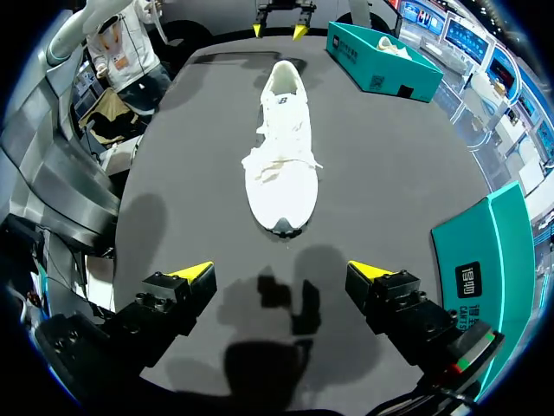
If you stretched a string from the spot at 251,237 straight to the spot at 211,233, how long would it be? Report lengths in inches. 2.5 inches
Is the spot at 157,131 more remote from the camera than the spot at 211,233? Yes
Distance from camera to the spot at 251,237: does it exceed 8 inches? Yes
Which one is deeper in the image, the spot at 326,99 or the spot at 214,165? The spot at 326,99
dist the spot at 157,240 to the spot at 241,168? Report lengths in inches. 7.8 inches
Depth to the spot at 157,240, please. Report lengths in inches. 10.2 inches
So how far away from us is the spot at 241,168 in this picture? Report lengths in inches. 12.3 inches
